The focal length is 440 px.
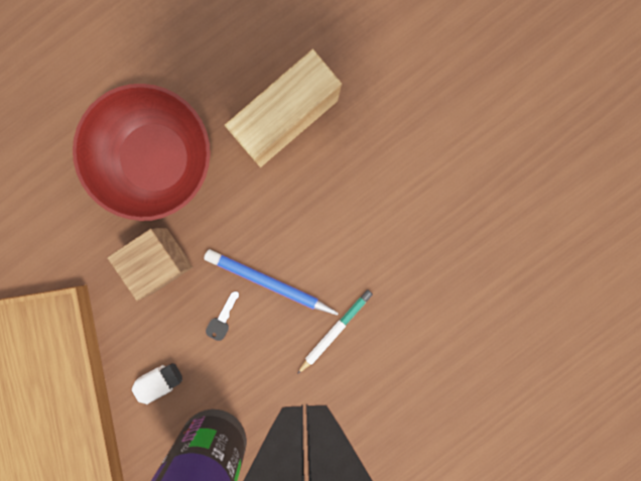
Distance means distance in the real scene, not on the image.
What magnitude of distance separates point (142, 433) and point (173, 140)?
270 millimetres

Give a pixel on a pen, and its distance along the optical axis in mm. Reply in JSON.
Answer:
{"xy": [266, 281], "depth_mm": 399}

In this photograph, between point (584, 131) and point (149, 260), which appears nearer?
point (149, 260)

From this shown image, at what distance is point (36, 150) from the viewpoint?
15.69 inches

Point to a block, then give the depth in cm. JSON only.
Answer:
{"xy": [149, 262], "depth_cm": 36.3}

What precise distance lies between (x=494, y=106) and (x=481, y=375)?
25.1 centimetres

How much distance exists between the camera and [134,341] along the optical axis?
40.8 centimetres

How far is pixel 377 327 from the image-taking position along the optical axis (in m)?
0.414

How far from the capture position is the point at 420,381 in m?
0.417

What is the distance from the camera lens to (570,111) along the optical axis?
1.352ft

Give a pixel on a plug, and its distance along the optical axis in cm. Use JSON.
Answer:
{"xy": [157, 383], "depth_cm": 39.2}

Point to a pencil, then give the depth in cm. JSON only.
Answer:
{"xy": [337, 329], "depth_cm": 40.6}

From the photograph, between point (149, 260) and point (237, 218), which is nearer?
point (149, 260)

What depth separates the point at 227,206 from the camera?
406 mm

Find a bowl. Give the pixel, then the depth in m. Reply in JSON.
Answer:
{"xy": [141, 151], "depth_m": 0.397}

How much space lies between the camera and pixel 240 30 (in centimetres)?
40.0

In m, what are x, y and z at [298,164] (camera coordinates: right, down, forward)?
(-0.020, -0.069, 0.406)

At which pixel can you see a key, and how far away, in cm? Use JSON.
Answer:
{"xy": [221, 323], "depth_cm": 40.6}

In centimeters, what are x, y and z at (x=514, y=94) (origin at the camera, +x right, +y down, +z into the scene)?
(17.9, -13.5, 41.0)

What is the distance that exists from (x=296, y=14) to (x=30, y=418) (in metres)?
0.440

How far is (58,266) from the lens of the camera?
1.322ft

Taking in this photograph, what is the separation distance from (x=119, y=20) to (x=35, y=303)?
26.5cm
